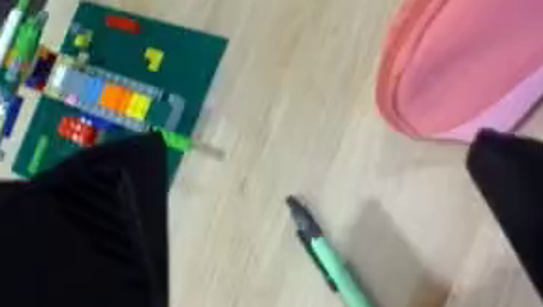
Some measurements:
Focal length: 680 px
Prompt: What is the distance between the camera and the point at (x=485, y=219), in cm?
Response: 41

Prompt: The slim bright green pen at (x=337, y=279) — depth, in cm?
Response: 42

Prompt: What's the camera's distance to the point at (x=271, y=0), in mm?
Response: 495

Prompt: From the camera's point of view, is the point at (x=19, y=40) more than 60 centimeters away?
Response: no

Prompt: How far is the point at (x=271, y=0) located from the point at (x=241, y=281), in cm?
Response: 20

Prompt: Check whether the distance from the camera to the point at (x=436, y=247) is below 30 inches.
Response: yes

